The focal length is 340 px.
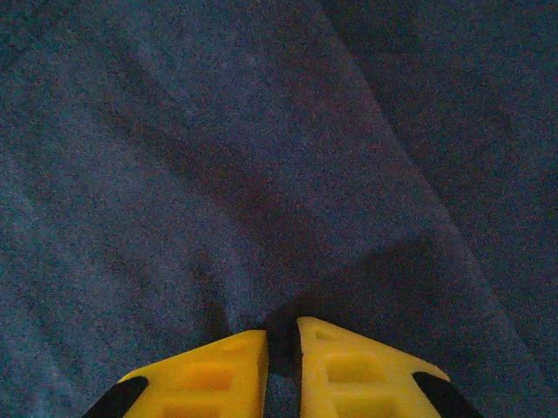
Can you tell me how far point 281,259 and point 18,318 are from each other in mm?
75

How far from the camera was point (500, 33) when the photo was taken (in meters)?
0.078

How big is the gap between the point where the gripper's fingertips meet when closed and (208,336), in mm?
20

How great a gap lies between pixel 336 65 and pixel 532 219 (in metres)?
0.064

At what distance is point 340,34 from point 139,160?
0.056 metres

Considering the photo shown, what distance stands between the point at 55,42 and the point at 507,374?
147 millimetres

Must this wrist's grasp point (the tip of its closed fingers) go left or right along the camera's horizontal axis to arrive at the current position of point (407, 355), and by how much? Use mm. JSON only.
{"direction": "right", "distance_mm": 26}

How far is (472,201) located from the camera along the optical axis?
0.086m

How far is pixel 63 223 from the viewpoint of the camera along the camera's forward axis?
0.286 feet

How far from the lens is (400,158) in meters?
0.085

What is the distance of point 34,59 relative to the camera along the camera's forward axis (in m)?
0.078

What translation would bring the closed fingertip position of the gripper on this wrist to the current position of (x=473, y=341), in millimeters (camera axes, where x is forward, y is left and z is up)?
(2, -55, -2)

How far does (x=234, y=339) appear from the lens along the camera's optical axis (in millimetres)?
80

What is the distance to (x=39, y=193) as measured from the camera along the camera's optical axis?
85 millimetres

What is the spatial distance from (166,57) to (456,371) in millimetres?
113

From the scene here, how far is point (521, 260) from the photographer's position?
9.0cm

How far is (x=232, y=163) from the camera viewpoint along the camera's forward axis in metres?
0.084

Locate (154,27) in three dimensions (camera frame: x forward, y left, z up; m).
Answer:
(0.076, 0.027, 0.041)

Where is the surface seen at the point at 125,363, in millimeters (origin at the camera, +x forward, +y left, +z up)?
(97, 42, -44)

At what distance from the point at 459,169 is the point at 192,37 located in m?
0.071

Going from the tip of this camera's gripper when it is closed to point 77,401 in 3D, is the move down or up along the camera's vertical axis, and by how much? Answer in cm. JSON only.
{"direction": "down", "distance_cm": 2.2}

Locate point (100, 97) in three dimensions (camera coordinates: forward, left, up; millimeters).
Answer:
(80, 41, 27)
